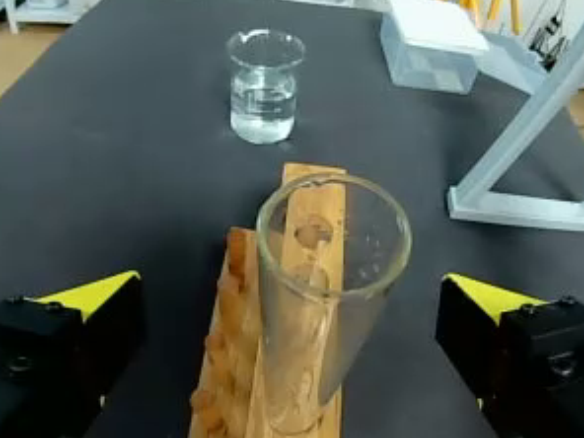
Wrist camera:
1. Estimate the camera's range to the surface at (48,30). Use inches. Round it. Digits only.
74
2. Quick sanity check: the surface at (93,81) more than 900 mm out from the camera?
No
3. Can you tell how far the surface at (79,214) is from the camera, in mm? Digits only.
299
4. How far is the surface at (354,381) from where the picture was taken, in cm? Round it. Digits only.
24
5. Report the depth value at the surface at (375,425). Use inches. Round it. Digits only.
9
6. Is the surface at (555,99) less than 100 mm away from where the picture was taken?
No
